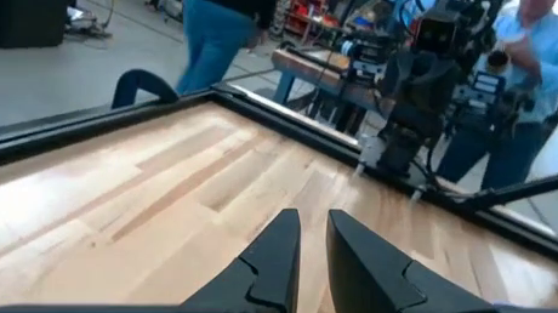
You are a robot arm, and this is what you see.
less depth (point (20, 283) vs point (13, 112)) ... Point (20, 283)
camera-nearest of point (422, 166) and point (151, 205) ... Point (151, 205)
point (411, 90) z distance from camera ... 51 cm
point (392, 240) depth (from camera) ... 52 cm
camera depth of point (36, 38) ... 333 cm
